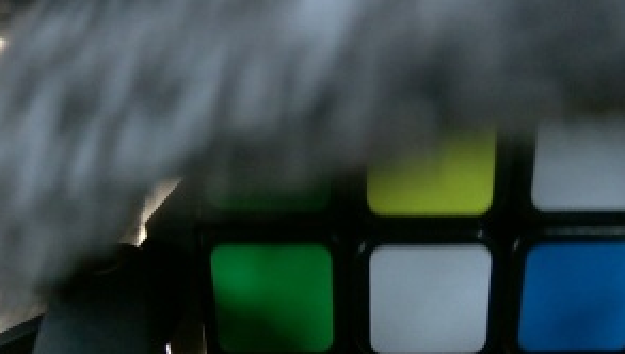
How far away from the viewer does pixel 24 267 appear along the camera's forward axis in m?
0.071

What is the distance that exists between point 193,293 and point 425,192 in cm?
4.3

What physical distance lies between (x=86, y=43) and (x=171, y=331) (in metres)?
0.046

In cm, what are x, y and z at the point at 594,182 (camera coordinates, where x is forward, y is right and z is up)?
(6.2, 4.0, -0.1)

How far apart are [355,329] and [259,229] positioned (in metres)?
0.021

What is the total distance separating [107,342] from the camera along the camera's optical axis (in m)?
0.060

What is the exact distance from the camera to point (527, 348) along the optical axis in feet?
0.223

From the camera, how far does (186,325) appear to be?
0.081 meters

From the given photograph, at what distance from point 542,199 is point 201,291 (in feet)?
0.173

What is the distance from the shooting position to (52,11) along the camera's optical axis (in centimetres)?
7.8

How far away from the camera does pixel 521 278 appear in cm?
6.6

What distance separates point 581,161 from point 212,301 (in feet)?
0.191

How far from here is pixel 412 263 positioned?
0.220 ft

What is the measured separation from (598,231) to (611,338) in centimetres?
1.8

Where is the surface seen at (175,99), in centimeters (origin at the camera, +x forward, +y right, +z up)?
(7.0, -2.0, 1.1)

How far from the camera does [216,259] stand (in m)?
0.071

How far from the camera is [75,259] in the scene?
7.1 centimetres

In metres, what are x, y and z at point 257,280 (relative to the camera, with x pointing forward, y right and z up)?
(0.071, -0.008, -0.016)
